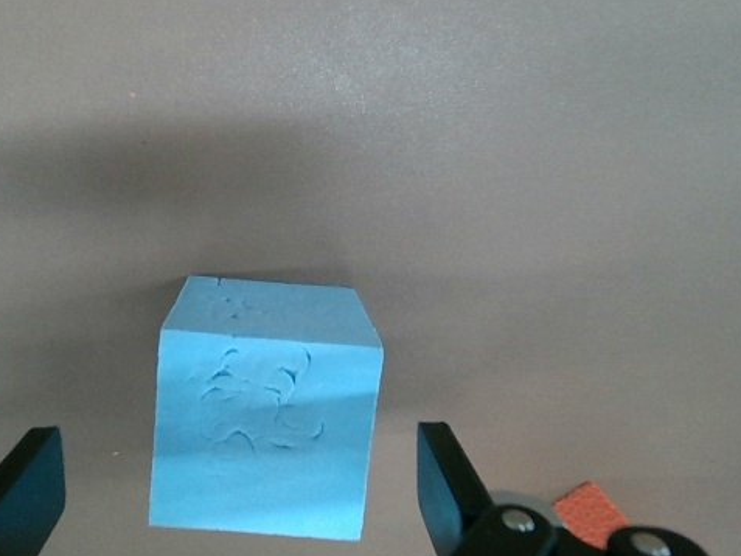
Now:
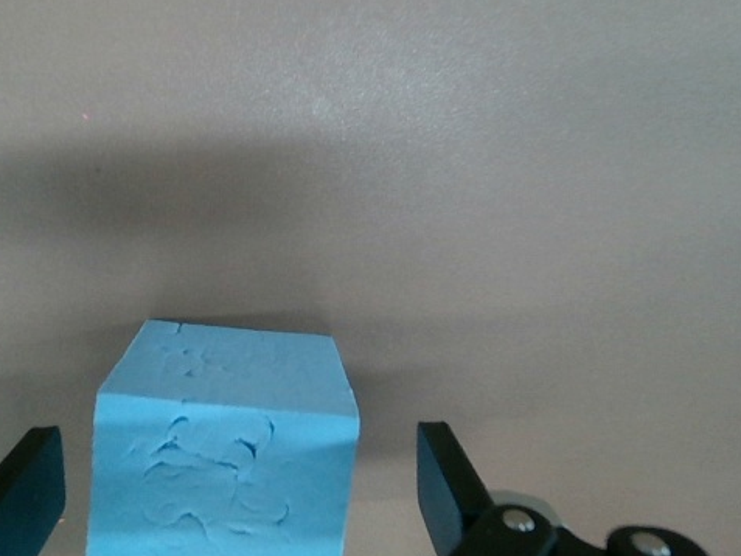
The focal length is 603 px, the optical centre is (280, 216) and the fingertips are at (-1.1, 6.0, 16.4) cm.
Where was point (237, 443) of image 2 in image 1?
[280, 371]
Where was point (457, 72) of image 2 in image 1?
[465, 50]
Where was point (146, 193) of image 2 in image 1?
[188, 163]
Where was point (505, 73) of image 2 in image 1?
[508, 50]
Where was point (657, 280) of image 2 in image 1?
[645, 235]
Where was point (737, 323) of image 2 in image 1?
[717, 274]
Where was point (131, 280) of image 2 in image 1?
[174, 241]
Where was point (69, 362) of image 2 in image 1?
[120, 315]
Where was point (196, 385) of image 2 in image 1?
[242, 325]
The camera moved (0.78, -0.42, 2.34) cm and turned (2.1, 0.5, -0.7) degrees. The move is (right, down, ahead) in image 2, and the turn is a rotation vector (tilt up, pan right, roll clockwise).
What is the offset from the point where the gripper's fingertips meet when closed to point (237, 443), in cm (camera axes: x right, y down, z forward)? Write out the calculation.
In image 1: (280, 371)
Lens distortion: small
Without the rotation = (280, 371) rotated by (-2.1, -0.5, 0.7) degrees = (273, 395)
Shift in y = 395 - 443 = -48 px
Pixels from centre = 395 - 216 = 179 px
Depth = (focal length × move down - pixels from centre × move ahead) / shift = (603 × (-0.42) - 179 × 2.34) / (-48) = (-253.26 - 418.86) / (-48) = -672.12 / (-48) = 14.0 cm
Right of the camera = (x - centre x) × depth / focal length = (237 - 280) × 14.0 / 603 = -1.0 cm
Down from the camera = (y - centre y) × depth / focal length = (443 - 216) × 14.0 / 603 = 5.3 cm
From the fingertips = (right, down, depth) - fingertips = (-1.0, 5.3, 14.0) - (-1.1, 6.0, 16.4) = (0.1, -0.7, -2.4) cm
Would closing now pinch that exact spot? yes
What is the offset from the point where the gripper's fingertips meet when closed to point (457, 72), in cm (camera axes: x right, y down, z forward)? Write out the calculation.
In image 1: (465, 50)
Lens distortion: small
Without the rotation = (465, 50) rotated by (-2.1, -0.5, 0.7) degrees = (459, 76)
Shift in y = 76 - 72 = 4 px, too small to triangulate
Depth ≈ 18.5 cm
Right of the camera = (x - centre x) × depth / focal length = (457 - 280) × 18.5 / 603 = 5.4 cm
Down from the camera = (y - centre y) × depth / focal length = (72 - 216) × 18.5 / 603 = -4.4 cm
From the fingertips = (right, down, depth) - fingertips = (5.4, -4.4, 18.5) - (-1.1, 6.0, 16.4) = (6.5, -10.4, 2.1) cm
Would closing now pinch that exact spot? no
